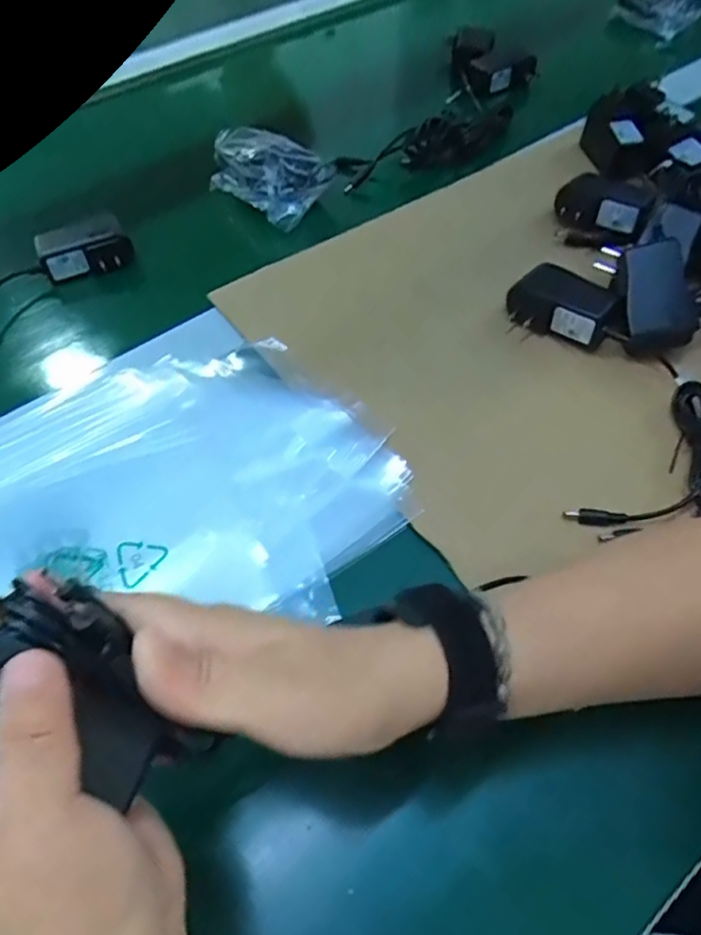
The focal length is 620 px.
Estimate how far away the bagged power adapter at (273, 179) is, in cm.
58.1
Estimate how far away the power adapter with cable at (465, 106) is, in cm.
66.9
